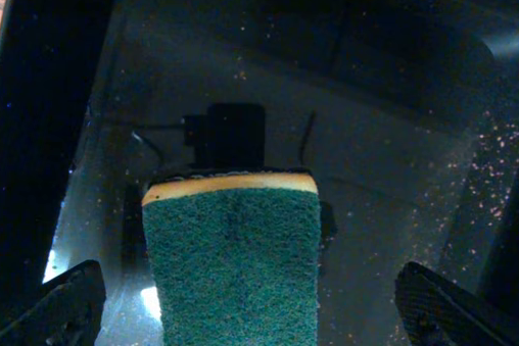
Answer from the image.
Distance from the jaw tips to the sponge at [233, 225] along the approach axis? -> Roughly 0.8 centimetres
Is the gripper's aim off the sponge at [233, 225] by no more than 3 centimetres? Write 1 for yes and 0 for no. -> 1
